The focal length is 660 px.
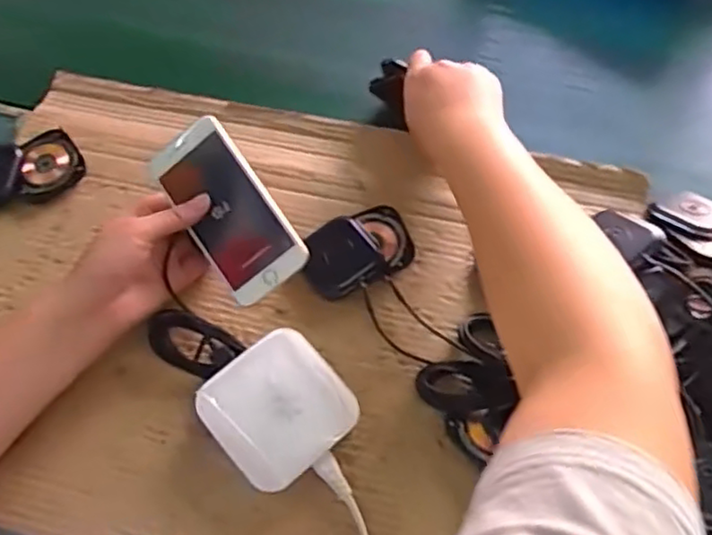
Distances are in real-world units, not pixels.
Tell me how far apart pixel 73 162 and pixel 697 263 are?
516 millimetres

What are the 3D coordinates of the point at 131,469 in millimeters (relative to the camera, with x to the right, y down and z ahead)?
(-158, 142, 463)

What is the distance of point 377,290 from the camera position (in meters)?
0.51

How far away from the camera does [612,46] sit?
2.205ft

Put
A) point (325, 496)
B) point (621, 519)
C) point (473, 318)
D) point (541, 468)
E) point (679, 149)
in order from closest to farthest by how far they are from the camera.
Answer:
point (621, 519), point (541, 468), point (325, 496), point (473, 318), point (679, 149)

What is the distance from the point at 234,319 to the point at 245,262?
0.181ft

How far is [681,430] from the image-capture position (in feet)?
0.94

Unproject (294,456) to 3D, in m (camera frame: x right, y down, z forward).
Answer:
(-0.041, 0.127, 0.441)

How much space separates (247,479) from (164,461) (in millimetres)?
63

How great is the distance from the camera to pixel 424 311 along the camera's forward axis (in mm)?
510

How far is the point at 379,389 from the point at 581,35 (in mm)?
434

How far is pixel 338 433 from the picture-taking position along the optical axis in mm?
449

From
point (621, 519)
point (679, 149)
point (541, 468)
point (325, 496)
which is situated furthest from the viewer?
point (679, 149)

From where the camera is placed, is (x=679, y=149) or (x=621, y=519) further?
(x=679, y=149)

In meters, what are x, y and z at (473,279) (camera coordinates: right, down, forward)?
(0.093, 0.010, 0.521)

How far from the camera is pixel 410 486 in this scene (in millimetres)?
452

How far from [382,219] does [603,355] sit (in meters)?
0.26

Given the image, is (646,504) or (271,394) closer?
(646,504)

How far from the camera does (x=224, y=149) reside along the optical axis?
0.49 meters

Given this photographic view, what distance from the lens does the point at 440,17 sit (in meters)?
0.67

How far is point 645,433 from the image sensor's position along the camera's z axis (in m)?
0.28

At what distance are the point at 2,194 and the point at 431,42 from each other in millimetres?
418
